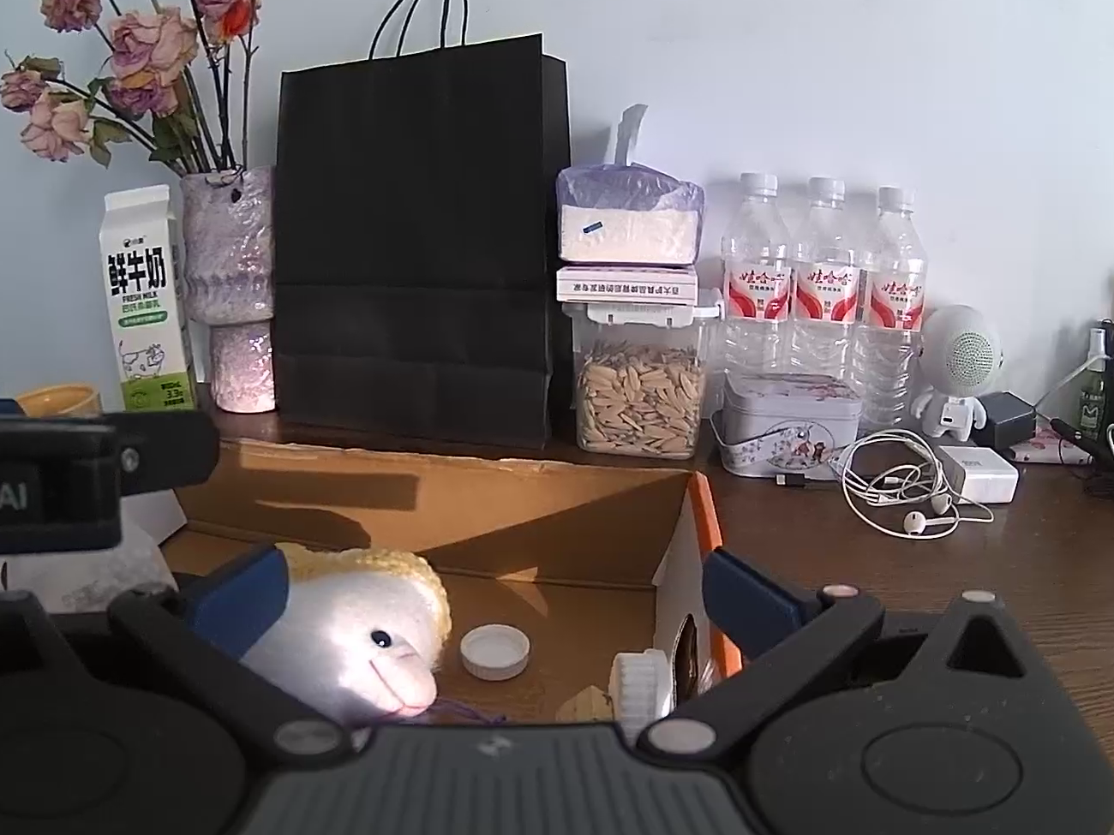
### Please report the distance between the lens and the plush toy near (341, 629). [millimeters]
I'd say 173 mm.

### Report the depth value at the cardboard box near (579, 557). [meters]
Around 0.321 m.

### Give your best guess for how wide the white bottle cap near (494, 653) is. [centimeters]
Something like 3.0 cm.

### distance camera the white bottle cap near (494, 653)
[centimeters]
About 26.2 cm from the camera.

